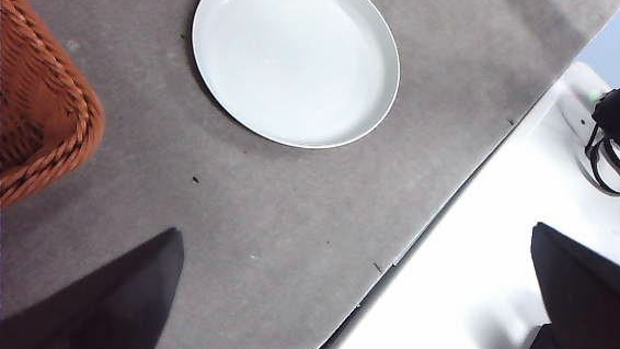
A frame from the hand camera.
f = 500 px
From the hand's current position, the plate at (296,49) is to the left.
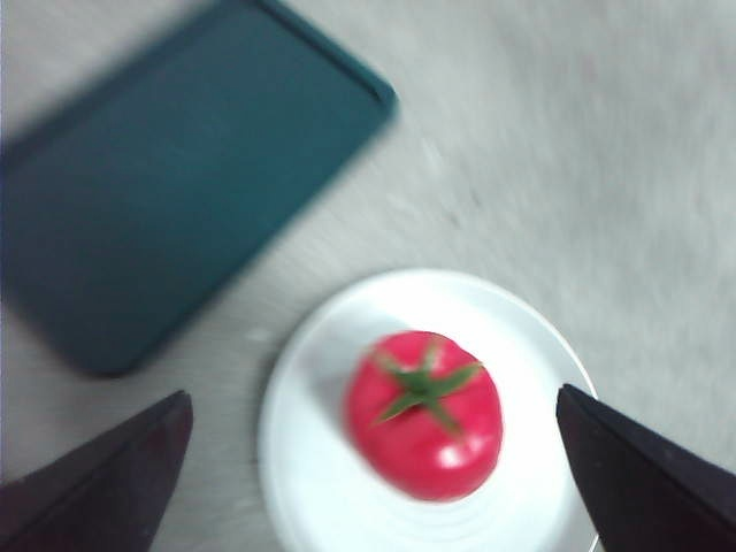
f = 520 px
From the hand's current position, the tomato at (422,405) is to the right.
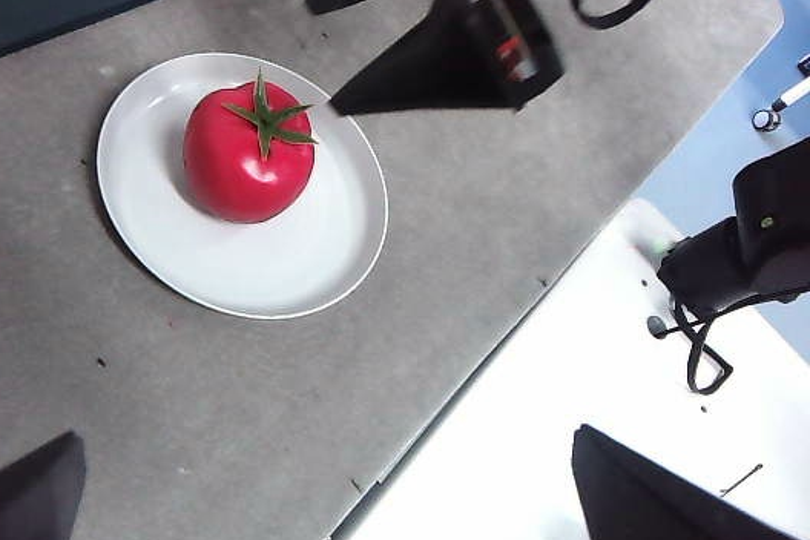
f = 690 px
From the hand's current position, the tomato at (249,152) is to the left.
